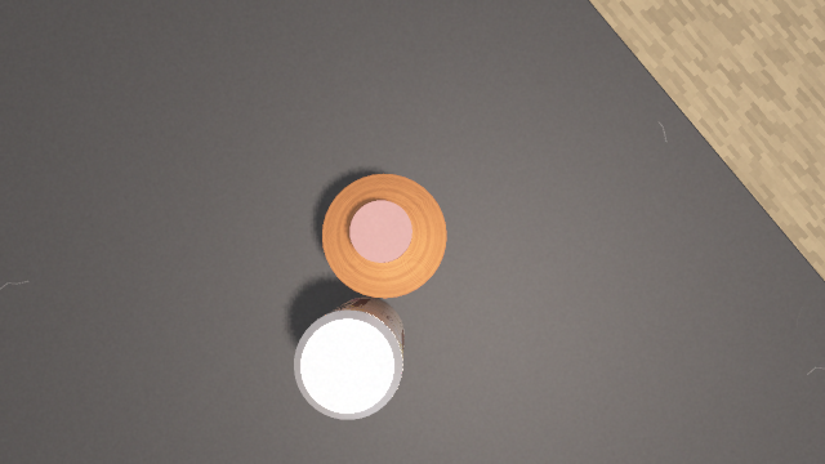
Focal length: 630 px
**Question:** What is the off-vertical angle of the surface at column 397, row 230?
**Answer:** 90°

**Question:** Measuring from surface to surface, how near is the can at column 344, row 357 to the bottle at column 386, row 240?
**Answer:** 0.6 centimetres

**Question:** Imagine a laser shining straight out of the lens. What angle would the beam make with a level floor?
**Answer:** 87°

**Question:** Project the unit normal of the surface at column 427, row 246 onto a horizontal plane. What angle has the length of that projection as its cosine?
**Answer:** 37°

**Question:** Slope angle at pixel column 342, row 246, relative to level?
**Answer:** 53°

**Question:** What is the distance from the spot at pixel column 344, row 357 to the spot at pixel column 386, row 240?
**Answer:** 6.0 centimetres

